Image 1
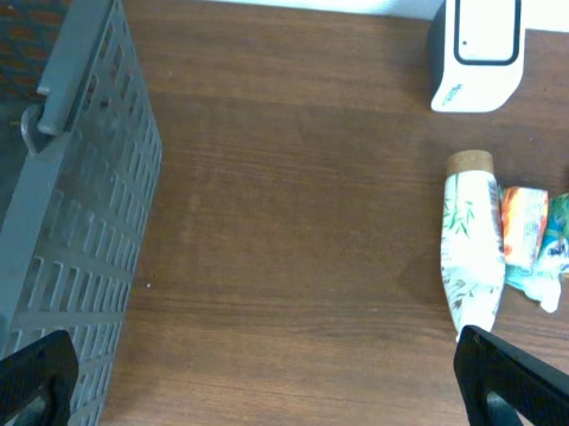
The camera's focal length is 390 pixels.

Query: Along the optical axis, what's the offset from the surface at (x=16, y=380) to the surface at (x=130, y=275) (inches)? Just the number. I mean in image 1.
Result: 12.3
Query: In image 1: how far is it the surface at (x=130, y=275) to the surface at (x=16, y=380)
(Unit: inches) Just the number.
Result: 13.0
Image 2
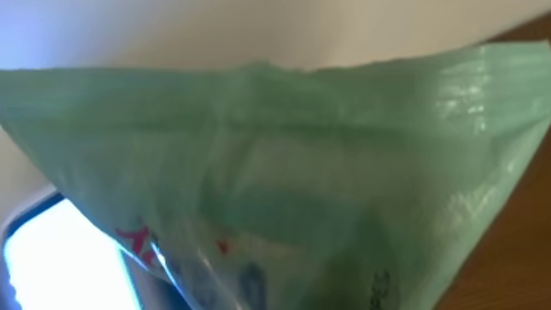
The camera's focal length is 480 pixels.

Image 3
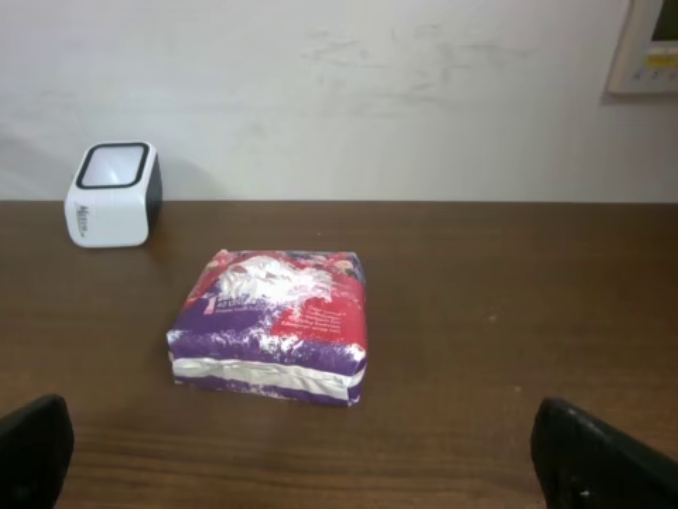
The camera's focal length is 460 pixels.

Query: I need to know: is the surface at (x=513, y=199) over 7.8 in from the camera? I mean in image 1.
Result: yes
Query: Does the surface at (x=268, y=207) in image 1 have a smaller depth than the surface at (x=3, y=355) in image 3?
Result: no
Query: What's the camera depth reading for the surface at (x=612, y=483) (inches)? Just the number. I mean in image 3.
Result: 3.0
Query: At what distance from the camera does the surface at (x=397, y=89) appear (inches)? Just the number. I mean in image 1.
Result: 19.7
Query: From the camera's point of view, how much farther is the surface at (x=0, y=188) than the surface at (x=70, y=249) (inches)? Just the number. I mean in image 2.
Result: 3.3
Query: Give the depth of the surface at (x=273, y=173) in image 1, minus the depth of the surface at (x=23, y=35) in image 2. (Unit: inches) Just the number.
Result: 9.3
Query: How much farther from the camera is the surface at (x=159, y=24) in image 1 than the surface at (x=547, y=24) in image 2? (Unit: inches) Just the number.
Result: 10.6
